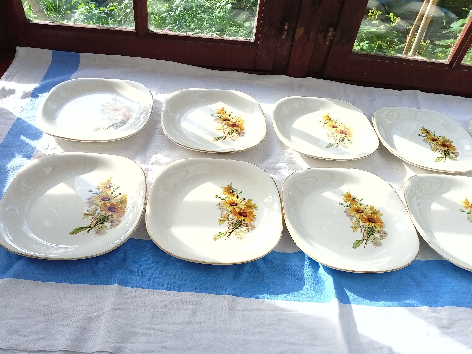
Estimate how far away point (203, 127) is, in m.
0.86
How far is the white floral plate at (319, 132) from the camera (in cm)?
88.9
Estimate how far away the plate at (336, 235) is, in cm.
69.5
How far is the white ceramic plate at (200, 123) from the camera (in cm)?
86.9
